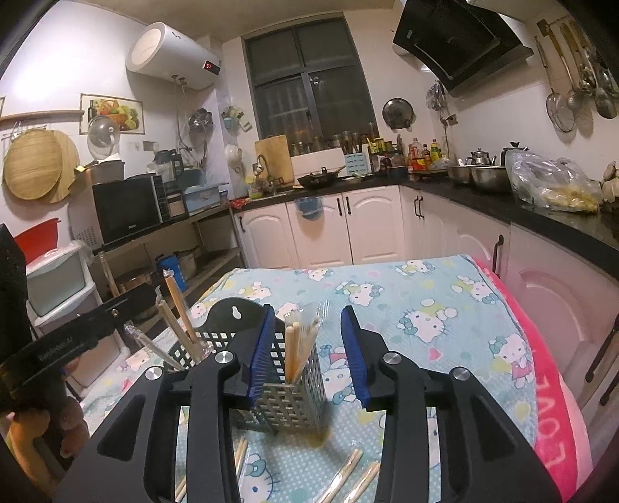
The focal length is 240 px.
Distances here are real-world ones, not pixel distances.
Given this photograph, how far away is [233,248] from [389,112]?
1814 millimetres

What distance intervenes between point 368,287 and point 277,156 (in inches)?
74.11

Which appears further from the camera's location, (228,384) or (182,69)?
(182,69)

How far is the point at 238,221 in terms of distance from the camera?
1.792 metres

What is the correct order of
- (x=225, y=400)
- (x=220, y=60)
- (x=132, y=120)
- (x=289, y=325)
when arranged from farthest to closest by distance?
(x=220, y=60)
(x=132, y=120)
(x=289, y=325)
(x=225, y=400)

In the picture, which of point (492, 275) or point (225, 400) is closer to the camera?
point (225, 400)

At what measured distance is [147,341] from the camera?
17.0 centimetres

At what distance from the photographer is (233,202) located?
1732 mm

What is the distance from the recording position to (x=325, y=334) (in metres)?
0.416

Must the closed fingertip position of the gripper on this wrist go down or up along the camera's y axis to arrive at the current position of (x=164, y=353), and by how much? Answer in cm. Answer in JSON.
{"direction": "down", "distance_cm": 6.0}

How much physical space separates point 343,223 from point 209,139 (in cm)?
142.1

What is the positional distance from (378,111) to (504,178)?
5.868ft

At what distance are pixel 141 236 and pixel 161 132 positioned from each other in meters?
1.055

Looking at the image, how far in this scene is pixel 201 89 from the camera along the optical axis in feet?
5.518

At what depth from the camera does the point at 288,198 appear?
1.687 m

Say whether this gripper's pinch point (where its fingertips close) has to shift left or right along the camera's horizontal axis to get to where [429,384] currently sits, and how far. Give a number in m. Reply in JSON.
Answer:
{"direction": "right", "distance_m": 0.040}

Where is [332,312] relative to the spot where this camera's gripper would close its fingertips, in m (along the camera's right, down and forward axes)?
(0.049, 0.083, 0.352)

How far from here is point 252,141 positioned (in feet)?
6.925

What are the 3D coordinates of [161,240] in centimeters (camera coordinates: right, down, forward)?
(-102.4, -9.8, 144.6)

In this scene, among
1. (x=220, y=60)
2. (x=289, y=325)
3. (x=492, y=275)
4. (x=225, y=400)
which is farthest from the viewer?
(x=220, y=60)

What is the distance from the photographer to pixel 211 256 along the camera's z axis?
172.6 cm

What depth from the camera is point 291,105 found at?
6.885ft

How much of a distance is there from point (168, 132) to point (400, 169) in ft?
6.266

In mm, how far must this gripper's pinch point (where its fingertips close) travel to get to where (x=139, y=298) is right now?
122

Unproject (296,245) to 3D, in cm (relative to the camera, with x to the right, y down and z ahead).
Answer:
(-8.4, -6.5, 179.6)

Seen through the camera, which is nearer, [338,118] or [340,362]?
[340,362]

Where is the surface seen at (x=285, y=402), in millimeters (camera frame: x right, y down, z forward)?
(-22, 148, 203)
